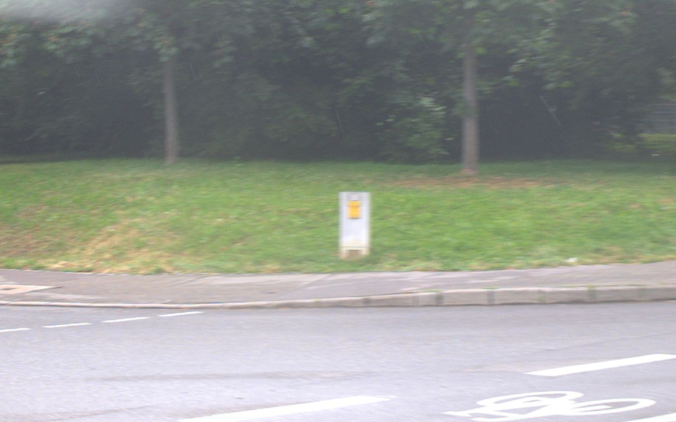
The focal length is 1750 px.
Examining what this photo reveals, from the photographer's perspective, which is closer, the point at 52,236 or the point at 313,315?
the point at 313,315

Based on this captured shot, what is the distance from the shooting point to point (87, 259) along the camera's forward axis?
23.6 metres

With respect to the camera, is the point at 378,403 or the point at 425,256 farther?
the point at 425,256

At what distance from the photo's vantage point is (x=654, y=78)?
3131cm

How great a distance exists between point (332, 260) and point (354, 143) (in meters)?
13.9

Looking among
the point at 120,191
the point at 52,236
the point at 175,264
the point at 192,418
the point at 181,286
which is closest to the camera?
the point at 192,418

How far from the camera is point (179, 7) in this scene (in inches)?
1172

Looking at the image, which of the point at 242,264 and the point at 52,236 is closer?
the point at 242,264

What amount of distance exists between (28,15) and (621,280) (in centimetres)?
1373

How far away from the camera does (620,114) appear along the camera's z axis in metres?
36.1

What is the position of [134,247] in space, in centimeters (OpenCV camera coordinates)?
(-276, 49, 2375)

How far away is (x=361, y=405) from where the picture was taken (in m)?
11.0

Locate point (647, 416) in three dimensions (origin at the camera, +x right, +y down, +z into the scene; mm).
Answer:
(1808, 1195, 10298)

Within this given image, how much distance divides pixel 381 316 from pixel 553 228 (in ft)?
18.9

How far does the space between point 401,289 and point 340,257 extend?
315 cm

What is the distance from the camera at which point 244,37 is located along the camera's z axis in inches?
1197

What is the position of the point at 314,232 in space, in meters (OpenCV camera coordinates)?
(-0.32, 0.28, 23.11)

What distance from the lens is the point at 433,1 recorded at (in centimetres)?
2594

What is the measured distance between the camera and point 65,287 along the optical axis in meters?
20.9

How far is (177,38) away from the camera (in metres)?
29.0

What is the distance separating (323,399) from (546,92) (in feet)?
77.0

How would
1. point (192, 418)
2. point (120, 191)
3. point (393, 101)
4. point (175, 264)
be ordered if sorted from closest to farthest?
point (192, 418), point (175, 264), point (120, 191), point (393, 101)

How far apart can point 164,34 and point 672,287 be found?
43.4 ft
